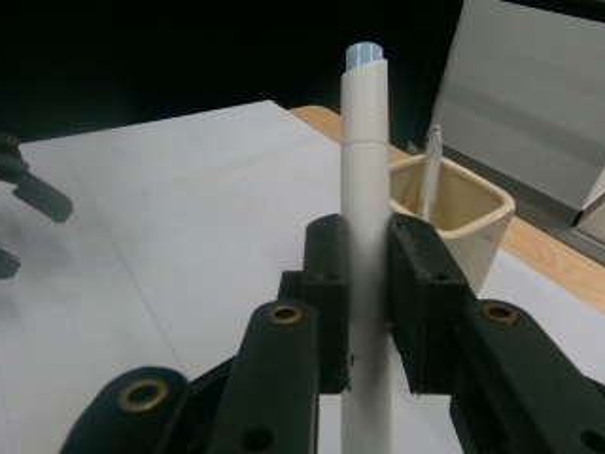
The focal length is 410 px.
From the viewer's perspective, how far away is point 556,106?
57.10 inches

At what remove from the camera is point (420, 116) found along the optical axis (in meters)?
1.906

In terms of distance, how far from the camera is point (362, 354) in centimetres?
9.5

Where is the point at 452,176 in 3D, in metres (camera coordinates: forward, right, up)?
(0.285, 0.107, 0.036)

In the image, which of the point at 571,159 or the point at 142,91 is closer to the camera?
the point at 142,91

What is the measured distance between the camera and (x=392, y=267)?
0.309ft

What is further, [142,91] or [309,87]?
[309,87]

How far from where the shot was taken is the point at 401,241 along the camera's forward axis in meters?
0.089

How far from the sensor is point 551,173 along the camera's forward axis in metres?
1.547

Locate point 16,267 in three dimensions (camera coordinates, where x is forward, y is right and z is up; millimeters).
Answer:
(283, -189, -27)

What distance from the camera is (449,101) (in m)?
1.814

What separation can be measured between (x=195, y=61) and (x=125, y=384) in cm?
104.9

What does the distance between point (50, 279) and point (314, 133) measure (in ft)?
1.178

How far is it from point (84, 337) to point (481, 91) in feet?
5.806

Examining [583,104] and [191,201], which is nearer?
[191,201]

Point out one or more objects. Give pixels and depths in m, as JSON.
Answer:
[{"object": "white pen", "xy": [365, 190], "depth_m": 0.097}]

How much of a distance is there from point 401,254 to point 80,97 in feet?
3.112

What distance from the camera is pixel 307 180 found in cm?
46.6
